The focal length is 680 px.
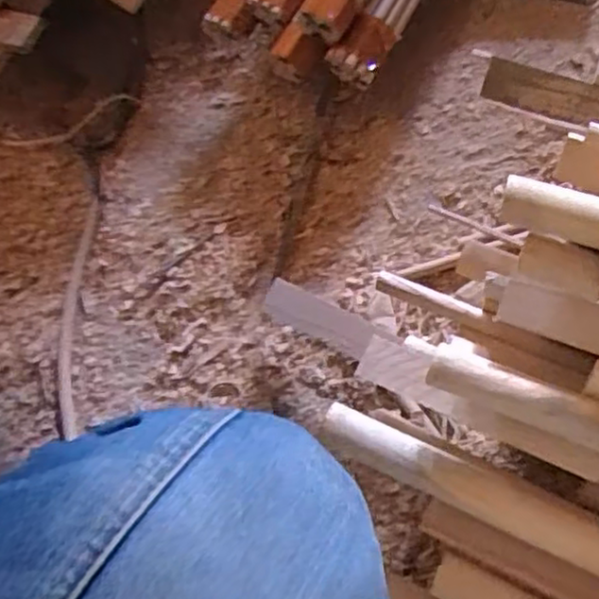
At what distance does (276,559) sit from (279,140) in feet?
1.967

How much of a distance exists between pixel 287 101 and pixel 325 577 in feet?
2.089

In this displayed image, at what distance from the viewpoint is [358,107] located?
0.763 metres

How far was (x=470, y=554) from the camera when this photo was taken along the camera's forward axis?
0.499 m

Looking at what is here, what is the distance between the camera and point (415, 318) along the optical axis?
0.662 m

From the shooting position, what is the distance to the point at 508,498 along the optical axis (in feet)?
1.580

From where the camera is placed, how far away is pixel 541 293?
17.44 inches

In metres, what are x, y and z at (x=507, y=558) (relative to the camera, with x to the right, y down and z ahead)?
(0.149, 0.180, 0.489)

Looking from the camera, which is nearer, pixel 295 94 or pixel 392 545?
pixel 392 545

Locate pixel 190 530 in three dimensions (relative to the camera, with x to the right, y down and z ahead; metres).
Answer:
(-0.029, 0.065, 0.220)

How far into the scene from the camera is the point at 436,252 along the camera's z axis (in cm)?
68.5

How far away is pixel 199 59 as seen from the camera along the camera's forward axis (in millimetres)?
821

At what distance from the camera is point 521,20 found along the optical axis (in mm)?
723

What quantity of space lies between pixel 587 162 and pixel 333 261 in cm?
32.5

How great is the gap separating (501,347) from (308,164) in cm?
33.4

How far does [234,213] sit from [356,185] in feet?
0.436

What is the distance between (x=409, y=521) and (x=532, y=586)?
142 millimetres

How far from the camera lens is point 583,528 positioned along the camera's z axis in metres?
0.468

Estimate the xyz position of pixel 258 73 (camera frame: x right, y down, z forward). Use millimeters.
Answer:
(-46, -269, 799)
